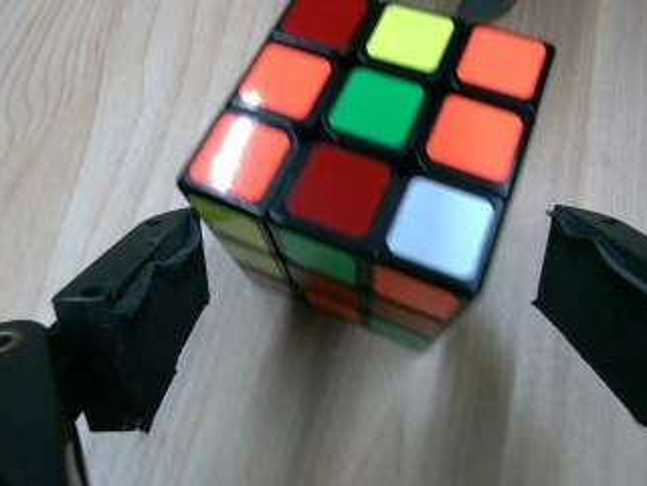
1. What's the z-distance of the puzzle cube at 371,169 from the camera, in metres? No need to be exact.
Roughly 0.08 m.
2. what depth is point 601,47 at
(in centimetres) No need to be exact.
15 cm from the camera.
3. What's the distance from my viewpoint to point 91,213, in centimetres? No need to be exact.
Point 91,213 sits about 14 cm away.
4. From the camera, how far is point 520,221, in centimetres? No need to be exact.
Maybe 13 cm.
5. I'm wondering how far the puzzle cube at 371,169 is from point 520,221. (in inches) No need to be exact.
3 in or so.
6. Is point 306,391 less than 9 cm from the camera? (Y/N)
N
